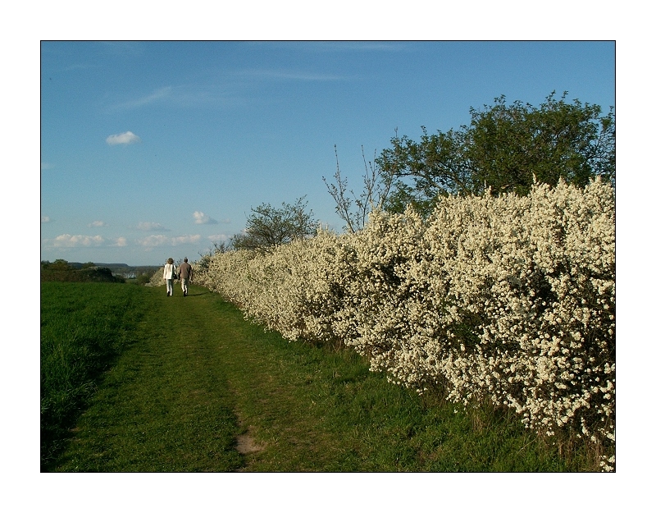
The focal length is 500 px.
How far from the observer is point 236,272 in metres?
24.5

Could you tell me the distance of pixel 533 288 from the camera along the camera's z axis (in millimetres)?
5293

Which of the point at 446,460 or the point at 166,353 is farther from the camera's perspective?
the point at 166,353

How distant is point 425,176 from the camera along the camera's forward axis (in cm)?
2567

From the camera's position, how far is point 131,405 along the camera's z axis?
26.4 feet

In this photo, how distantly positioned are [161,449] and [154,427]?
0.86 m

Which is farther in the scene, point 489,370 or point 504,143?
point 504,143

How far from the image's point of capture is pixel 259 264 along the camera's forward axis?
19.1 m

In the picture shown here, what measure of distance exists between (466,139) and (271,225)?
11323mm

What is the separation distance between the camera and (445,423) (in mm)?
6363

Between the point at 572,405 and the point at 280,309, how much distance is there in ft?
28.7

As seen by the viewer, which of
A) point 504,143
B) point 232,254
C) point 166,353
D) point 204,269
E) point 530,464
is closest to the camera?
point 530,464

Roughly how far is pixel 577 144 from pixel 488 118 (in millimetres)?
4264

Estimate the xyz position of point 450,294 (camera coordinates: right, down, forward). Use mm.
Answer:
(1543, 475, 6281)

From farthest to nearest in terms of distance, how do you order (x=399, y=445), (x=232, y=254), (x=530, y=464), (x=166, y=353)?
(x=232, y=254), (x=166, y=353), (x=399, y=445), (x=530, y=464)

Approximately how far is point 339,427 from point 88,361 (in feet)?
21.0

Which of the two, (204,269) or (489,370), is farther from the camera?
(204,269)

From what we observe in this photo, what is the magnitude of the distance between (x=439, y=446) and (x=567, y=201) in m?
3.34

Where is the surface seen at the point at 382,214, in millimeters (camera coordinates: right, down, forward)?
(953, -731, 8727)

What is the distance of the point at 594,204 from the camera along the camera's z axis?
5746 mm

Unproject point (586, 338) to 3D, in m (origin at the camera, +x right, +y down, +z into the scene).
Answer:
(2.54, 0.80, 4.89)

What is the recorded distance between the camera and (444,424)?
635 cm

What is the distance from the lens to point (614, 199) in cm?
593
